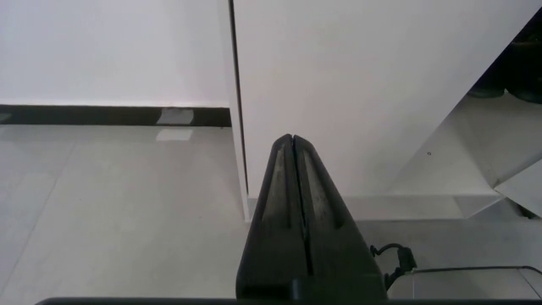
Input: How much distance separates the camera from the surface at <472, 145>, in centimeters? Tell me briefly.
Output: The distance from the camera to the surface at <472, 145> is 41.8cm.
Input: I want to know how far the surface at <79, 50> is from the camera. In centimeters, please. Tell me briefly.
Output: Looking through the camera, the surface at <79, 50> is about 39.6cm away.
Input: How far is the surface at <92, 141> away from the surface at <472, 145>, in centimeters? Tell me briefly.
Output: Going straight from the surface at <92, 141> to the surface at <472, 145> covers 63.5cm.
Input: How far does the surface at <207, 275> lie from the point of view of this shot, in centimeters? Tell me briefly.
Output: The surface at <207, 275> is at a depth of 39.2cm.
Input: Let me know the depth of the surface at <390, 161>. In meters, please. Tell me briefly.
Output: In camera coordinates, the surface at <390, 161> has a depth of 0.313m.
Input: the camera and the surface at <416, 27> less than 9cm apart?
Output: Nope.
